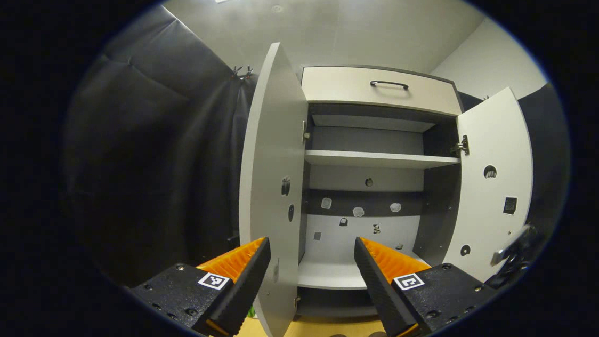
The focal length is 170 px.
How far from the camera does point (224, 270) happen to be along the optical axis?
0.283ft

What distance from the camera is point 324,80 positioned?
18.94 inches

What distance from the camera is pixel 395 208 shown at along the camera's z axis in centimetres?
67.3

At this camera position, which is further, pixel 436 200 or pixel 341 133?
pixel 341 133

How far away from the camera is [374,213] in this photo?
2.299 feet

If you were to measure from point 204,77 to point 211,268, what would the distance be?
2.867ft

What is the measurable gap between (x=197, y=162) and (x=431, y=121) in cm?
101.5

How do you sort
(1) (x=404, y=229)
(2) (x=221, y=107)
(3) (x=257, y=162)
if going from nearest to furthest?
(3) (x=257, y=162) < (1) (x=404, y=229) < (2) (x=221, y=107)

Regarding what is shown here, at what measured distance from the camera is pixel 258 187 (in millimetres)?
216

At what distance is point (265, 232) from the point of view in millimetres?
236

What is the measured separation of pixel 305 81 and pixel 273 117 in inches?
13.83

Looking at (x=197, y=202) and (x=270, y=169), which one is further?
(x=197, y=202)

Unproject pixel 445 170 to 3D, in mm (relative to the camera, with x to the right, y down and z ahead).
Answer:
(520, 14, 447)

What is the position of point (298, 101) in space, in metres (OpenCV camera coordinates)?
(-0.006, -0.186, 0.390)

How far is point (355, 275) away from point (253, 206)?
607 mm

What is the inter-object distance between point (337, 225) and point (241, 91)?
1.130 meters

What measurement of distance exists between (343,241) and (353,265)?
151 millimetres

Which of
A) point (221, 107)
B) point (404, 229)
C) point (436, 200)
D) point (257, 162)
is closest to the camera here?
point (257, 162)

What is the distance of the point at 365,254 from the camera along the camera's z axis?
0.108 m

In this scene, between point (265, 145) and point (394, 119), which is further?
point (394, 119)

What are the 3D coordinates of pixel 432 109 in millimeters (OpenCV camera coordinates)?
(406, -208, 376)

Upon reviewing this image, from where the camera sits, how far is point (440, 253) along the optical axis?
1.212 feet

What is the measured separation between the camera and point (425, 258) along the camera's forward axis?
47.7 cm
